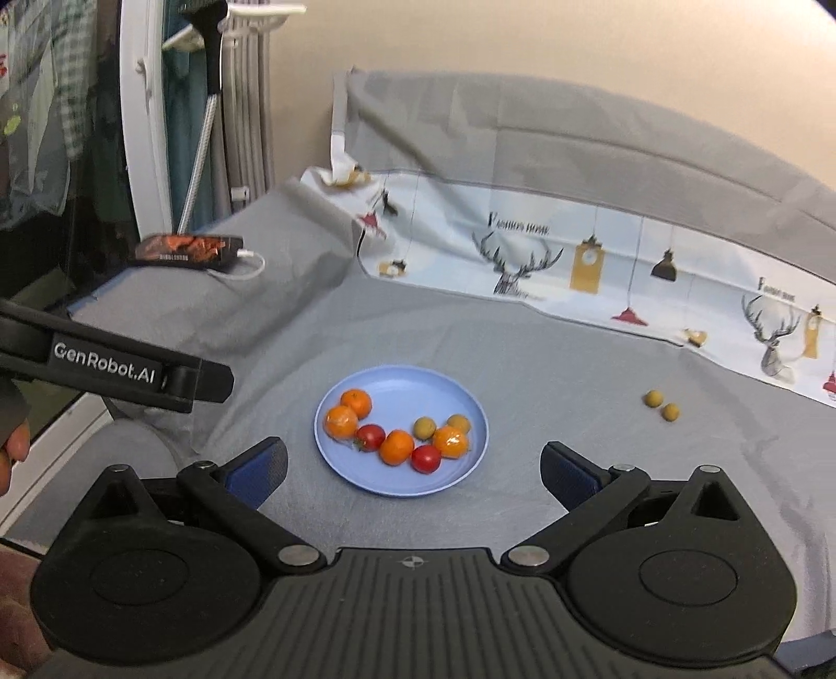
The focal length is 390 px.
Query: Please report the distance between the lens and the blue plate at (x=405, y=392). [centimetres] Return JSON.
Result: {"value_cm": 49}
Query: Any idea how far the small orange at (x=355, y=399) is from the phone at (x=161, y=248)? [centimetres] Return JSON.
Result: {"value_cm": 33}
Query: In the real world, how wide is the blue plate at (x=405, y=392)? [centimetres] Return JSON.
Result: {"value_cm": 19}
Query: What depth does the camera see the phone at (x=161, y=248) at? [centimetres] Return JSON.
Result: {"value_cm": 43}
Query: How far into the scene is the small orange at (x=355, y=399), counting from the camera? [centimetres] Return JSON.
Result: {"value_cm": 44}
